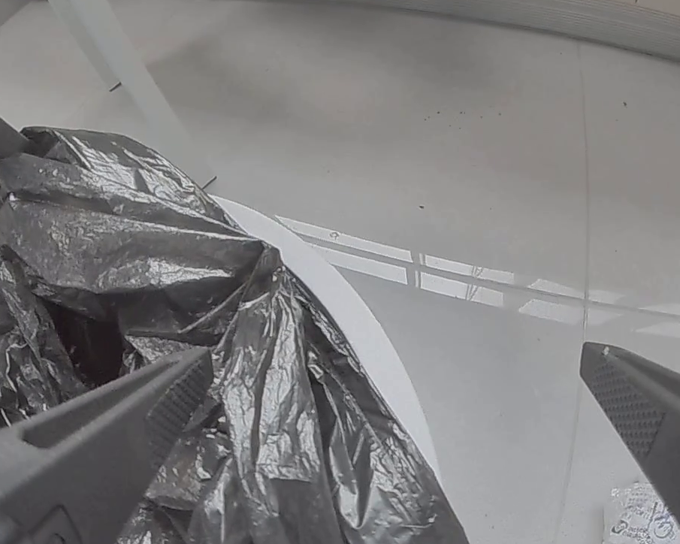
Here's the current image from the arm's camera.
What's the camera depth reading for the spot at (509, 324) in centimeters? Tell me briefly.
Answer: Maybe 35.5 centimetres.
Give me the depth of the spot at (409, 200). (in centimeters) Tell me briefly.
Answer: Looks like 42.2 centimetres.
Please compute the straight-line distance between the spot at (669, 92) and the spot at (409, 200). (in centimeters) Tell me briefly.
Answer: roughly 45.6 centimetres
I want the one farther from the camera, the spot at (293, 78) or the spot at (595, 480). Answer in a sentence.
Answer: The spot at (293, 78), it's more distant.
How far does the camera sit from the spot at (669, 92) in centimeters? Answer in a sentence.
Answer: I'd say 41.9 centimetres.
